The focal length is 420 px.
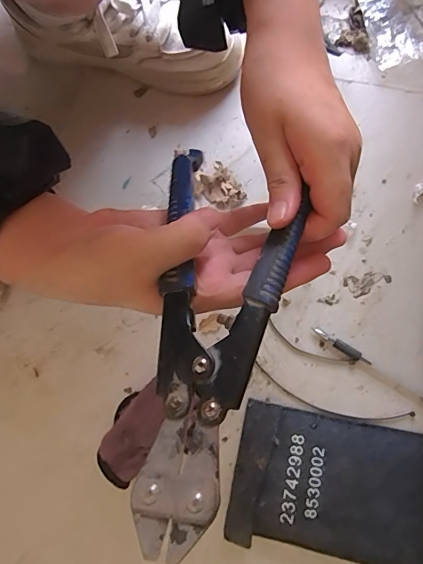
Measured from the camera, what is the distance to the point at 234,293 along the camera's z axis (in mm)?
246

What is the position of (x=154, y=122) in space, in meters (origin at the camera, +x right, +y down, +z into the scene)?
(-0.064, -0.186, 0.486)

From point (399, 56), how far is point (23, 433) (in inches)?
21.98

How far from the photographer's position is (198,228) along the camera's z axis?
0.229m

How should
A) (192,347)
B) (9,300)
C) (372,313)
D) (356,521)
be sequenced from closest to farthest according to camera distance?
(192,347) < (356,521) < (372,313) < (9,300)

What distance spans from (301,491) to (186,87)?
16.44 inches

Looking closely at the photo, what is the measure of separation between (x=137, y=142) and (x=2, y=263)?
0.272 m

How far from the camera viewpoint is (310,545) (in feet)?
1.205

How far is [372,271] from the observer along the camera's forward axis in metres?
0.416

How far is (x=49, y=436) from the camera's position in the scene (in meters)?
0.454

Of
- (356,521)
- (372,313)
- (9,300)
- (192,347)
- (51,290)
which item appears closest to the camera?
(192,347)

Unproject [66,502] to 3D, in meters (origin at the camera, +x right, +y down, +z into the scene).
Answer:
(-0.135, 0.209, 0.442)

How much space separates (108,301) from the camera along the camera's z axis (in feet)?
0.814

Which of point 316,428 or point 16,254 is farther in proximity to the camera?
point 316,428

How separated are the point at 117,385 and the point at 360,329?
0.250 metres

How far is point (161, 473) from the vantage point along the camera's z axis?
197mm

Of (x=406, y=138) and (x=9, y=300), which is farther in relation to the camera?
(x=9, y=300)

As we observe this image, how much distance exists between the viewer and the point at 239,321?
0.221 m

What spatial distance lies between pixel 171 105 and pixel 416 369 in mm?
390

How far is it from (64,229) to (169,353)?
0.103 metres

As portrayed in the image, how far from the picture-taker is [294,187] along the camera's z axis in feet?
0.745

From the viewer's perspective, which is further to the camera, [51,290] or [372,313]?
[372,313]

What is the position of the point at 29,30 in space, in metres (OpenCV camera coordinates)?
(-0.191, -0.270, 0.458)
